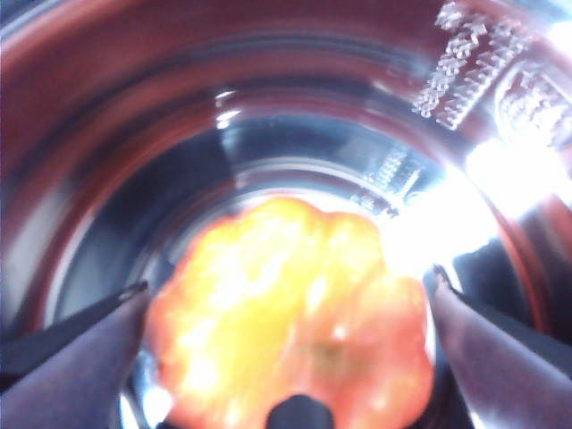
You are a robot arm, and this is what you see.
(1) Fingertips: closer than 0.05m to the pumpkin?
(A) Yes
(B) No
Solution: A
